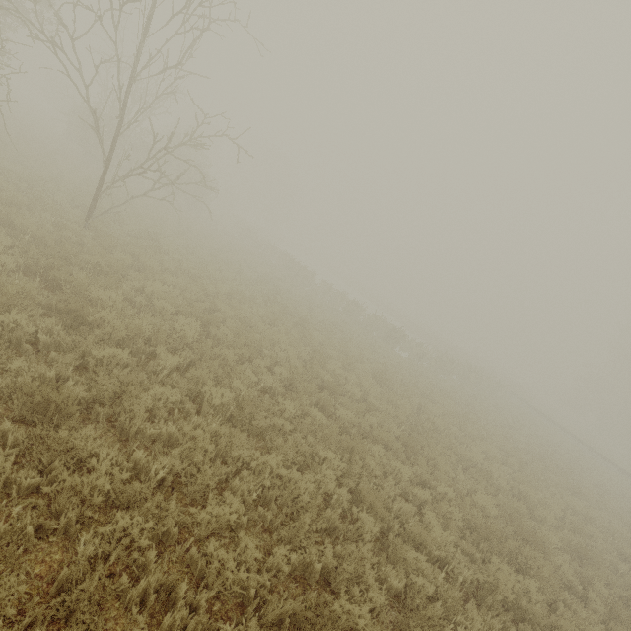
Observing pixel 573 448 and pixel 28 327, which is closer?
pixel 28 327

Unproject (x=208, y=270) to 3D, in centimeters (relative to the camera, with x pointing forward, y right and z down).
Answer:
(1448, -491, -206)

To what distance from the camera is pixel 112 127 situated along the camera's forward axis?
22.9 m

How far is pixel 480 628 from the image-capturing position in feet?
16.1

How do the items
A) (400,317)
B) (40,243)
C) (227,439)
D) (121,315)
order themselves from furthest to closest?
(400,317)
(40,243)
(121,315)
(227,439)

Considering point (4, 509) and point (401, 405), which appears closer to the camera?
point (4, 509)

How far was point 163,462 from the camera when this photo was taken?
453 centimetres

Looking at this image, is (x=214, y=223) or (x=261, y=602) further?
(x=214, y=223)

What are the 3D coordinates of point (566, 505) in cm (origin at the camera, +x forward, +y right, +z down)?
(1254, 997, 754)

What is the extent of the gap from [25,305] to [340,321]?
51.9 ft

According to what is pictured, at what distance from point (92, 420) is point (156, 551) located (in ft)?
7.84

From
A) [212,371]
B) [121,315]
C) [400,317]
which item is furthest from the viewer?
[400,317]

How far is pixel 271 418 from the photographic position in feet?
23.1

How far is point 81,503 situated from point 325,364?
28.7 ft

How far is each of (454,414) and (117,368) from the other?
1478cm

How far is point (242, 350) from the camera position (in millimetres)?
8664

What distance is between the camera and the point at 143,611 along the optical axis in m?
3.26

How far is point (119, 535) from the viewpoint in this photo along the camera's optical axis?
3439 millimetres

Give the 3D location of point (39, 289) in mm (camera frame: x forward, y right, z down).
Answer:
(6809, -5947, -564)

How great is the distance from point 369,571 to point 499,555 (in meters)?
4.55

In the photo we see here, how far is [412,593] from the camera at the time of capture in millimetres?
5141

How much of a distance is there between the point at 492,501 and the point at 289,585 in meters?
6.81
